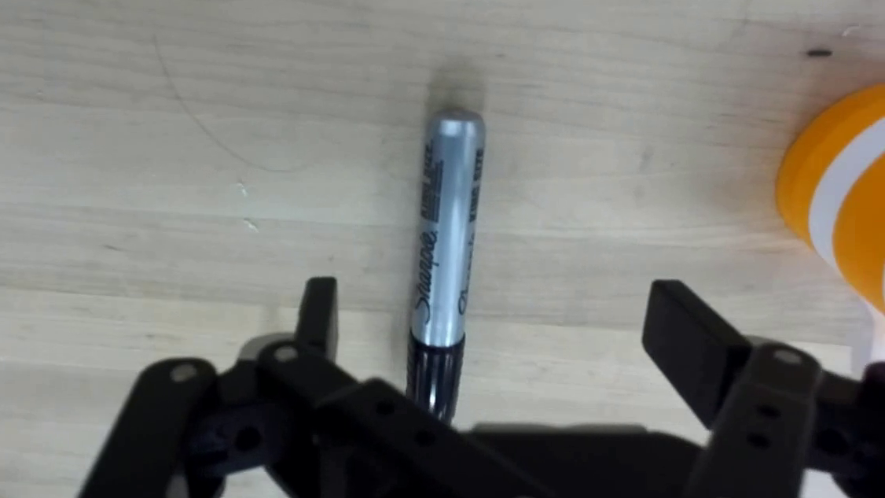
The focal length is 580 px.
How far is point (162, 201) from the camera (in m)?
0.23
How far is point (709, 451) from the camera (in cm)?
8.0
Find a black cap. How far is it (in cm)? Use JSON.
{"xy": [432, 362], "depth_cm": 22.6}
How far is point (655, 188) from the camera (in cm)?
21.6
